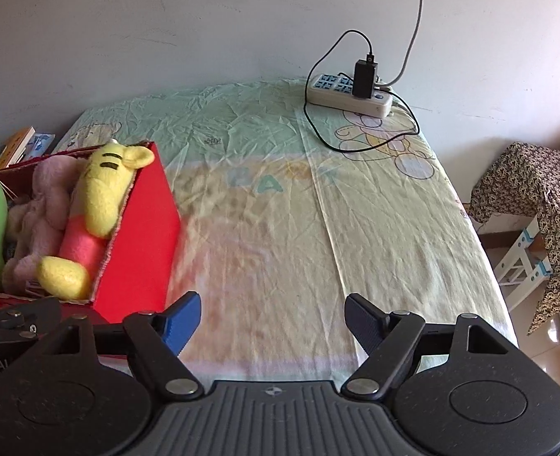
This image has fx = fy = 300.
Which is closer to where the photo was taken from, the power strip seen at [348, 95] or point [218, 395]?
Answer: point [218, 395]
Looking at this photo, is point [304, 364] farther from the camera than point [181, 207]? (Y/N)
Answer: N
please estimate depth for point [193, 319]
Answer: approx. 12.1 cm
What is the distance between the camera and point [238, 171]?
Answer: approx. 44.9 cm
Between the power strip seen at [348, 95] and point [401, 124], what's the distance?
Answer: approx. 11.4 cm
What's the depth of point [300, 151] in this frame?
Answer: approx. 48.0 cm
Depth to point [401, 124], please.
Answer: approx. 52.9 cm
